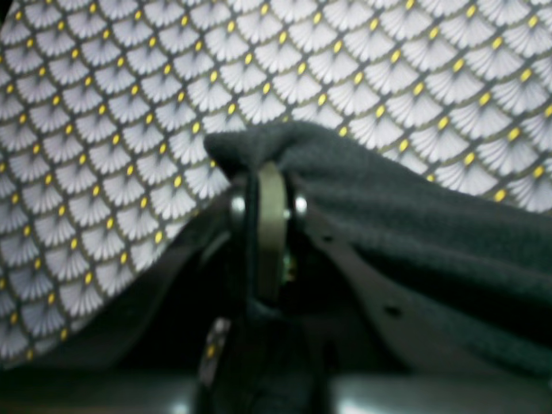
From the camera, how far is the surface at (152, 145)?
Answer: The depth is 8.5 inches.
Please verify whether the lens is less than 4 inches from the surface at (134, 152). Answer yes or no.
Answer: no
Estimate the distance between the camera and the surface at (406, 322).
Answer: It's about 2.4 inches away.
